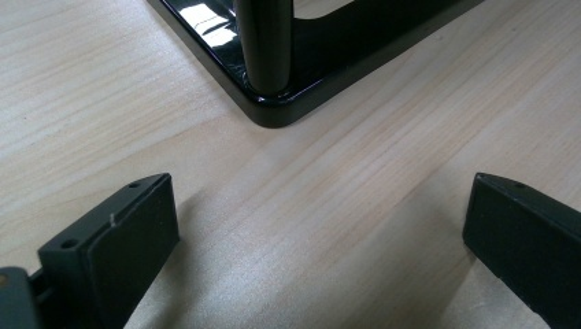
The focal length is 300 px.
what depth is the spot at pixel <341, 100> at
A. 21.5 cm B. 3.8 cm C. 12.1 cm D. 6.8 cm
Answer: C
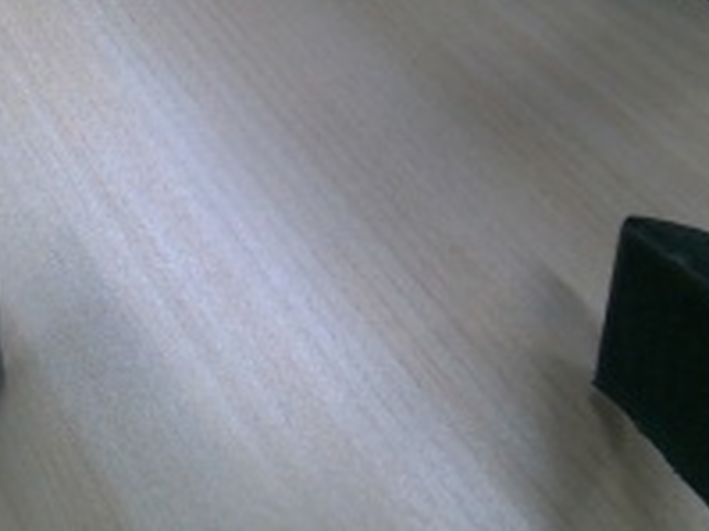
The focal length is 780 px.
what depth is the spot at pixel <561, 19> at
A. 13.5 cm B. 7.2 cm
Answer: A
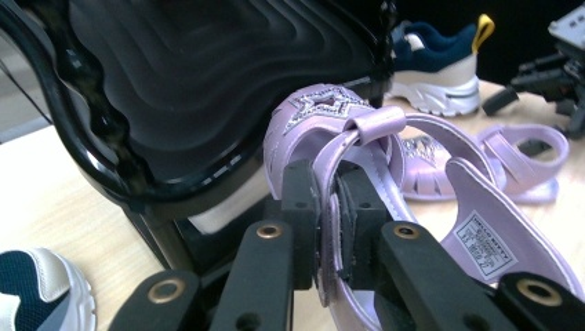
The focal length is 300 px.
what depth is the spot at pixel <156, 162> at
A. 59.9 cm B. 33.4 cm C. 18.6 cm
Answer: C
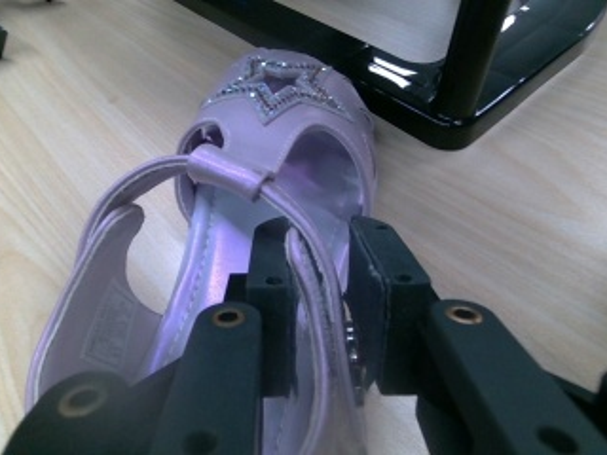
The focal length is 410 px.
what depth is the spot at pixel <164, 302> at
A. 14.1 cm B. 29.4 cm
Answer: A
